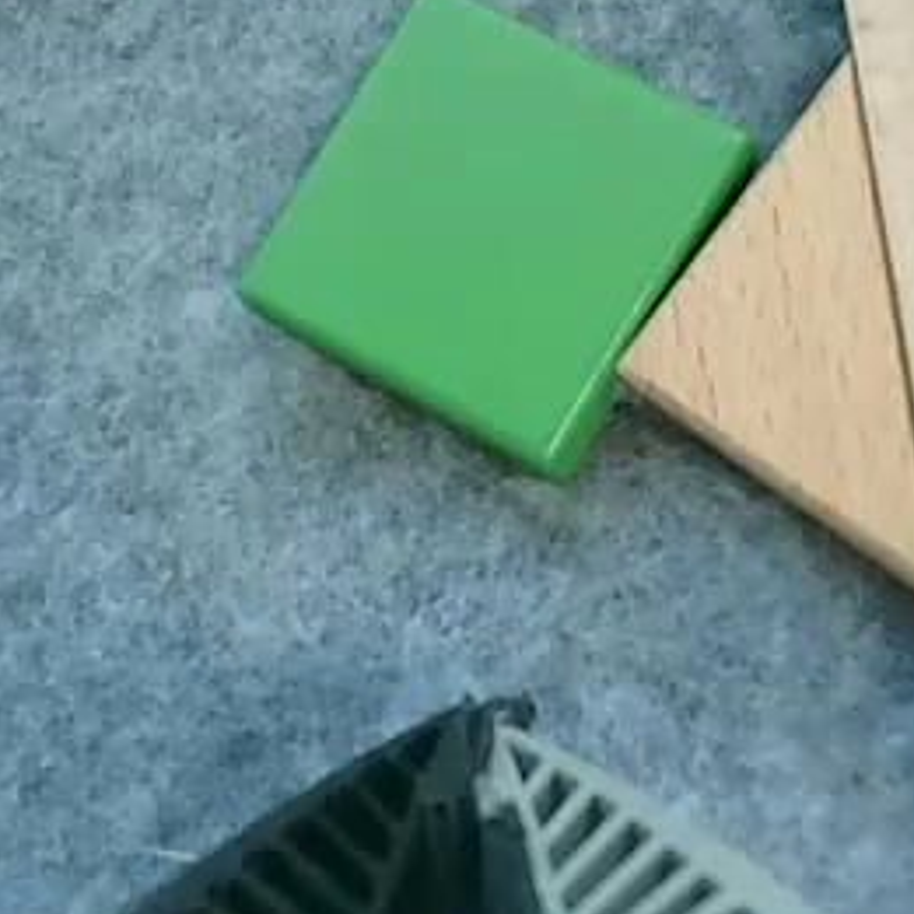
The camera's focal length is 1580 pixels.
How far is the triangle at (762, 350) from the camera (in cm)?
13.7
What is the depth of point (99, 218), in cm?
16.9
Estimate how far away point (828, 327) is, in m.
0.137
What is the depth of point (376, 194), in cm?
14.8
